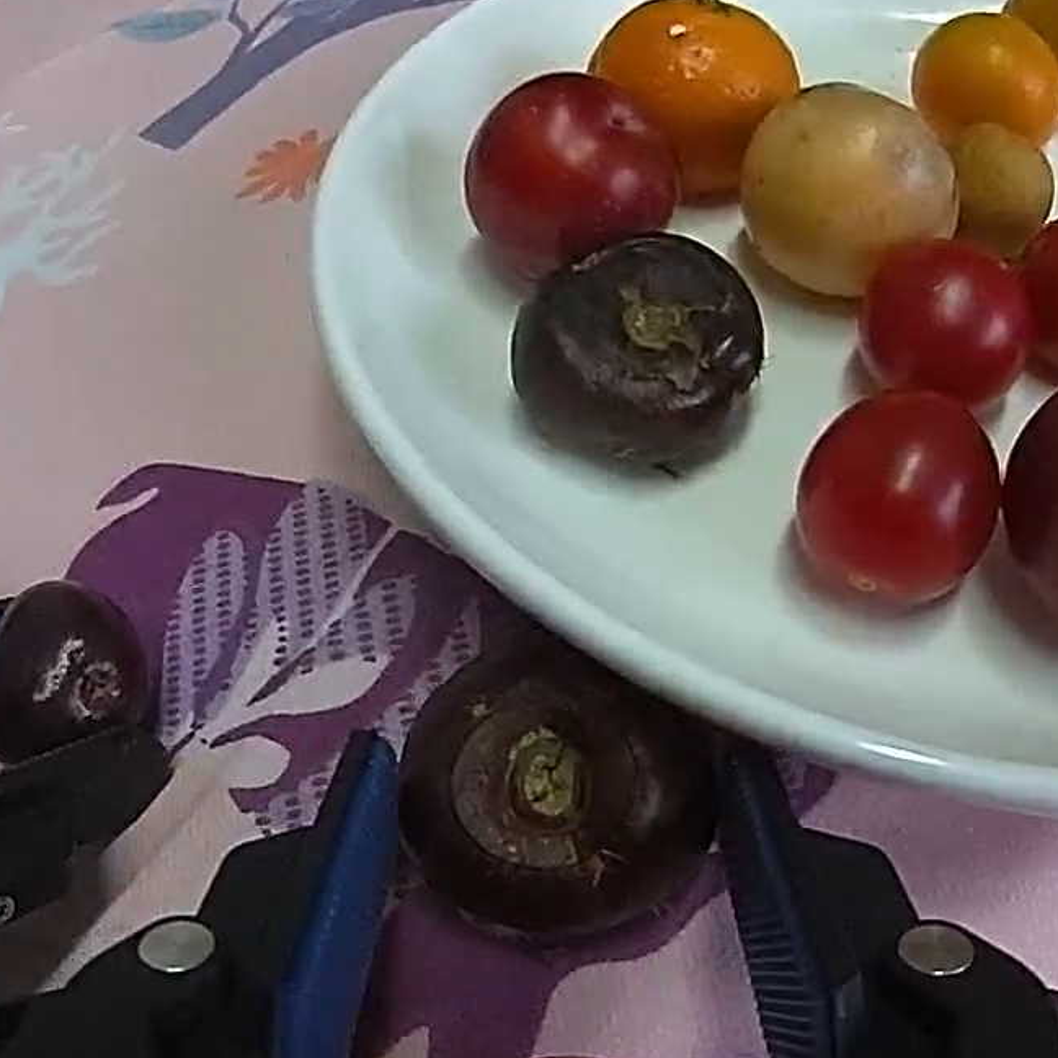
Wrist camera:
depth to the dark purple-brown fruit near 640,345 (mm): 153
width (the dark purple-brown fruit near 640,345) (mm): 39
